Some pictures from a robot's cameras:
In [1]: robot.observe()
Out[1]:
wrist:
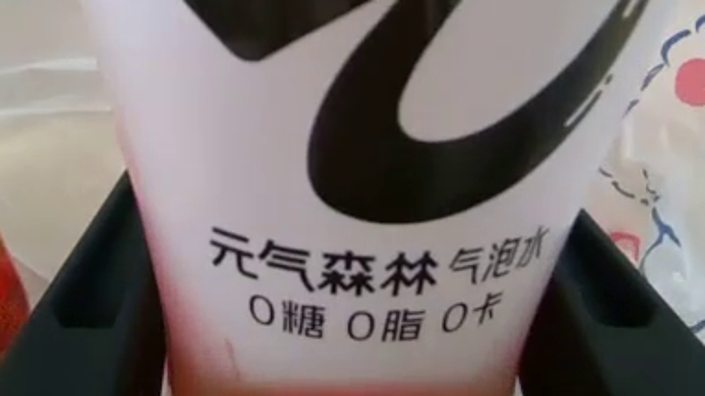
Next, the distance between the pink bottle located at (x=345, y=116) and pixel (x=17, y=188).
~0.211m.
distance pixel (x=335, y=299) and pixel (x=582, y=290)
~0.044m.
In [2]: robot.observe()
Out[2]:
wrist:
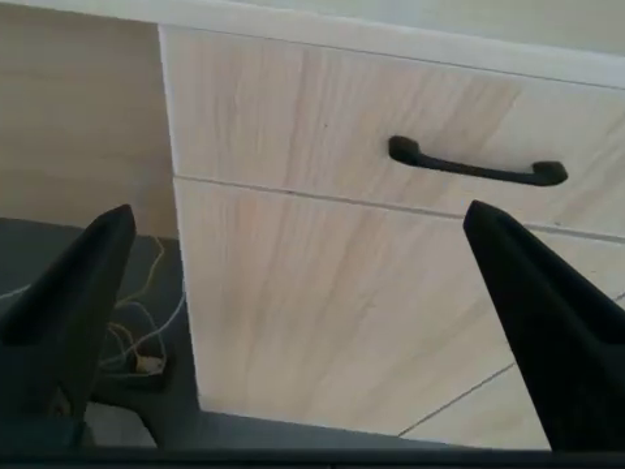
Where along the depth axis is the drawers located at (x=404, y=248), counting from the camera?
~0.462m.
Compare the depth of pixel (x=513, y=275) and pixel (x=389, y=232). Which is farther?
Pixel (x=389, y=232).
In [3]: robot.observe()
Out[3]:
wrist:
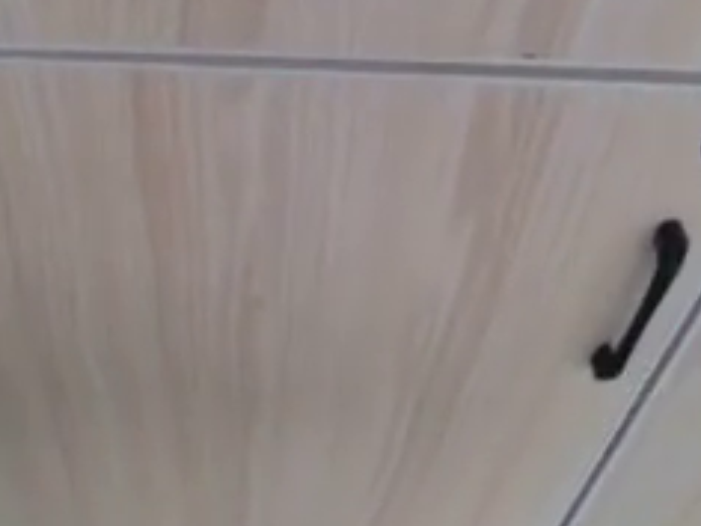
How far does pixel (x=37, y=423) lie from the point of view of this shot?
~0.675m.
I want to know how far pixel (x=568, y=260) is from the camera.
~0.548m.
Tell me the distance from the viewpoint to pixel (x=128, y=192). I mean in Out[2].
~1.088m.
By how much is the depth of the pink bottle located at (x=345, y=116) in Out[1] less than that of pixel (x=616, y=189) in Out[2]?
0.329m.
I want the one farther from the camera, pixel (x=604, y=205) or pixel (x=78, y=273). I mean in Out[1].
Pixel (x=604, y=205).
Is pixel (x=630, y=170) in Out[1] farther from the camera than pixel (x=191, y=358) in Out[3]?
Nope.
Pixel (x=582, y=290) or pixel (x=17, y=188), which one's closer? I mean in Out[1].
Pixel (x=582, y=290).
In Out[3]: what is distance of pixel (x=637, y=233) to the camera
~0.532m.
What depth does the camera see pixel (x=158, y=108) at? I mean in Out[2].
~0.866m.
